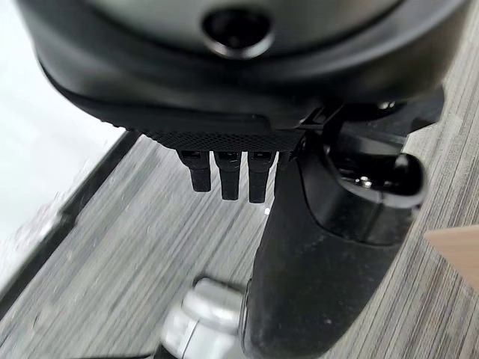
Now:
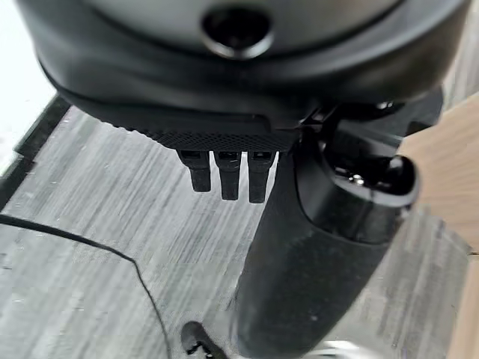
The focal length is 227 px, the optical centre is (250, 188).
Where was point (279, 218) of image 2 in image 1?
on the gripper
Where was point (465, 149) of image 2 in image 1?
out of view
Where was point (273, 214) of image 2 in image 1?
on the gripper
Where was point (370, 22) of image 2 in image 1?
on the gripper
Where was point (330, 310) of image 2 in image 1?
on the gripper
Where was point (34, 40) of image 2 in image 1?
on the gripper
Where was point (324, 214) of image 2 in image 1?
on the gripper
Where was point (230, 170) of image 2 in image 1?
on the gripper
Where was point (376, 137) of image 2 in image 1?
on the gripper
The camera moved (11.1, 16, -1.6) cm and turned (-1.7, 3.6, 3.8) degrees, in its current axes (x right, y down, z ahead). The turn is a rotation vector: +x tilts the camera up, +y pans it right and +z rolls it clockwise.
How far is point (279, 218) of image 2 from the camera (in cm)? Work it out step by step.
In image 1: it moves with the camera, so can't triangulate
Estimated depth ≈ 6.8 cm
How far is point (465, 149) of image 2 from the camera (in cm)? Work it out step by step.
In image 1: out of view, so can't triangulate
Estimated depth ≈ 36.0 cm
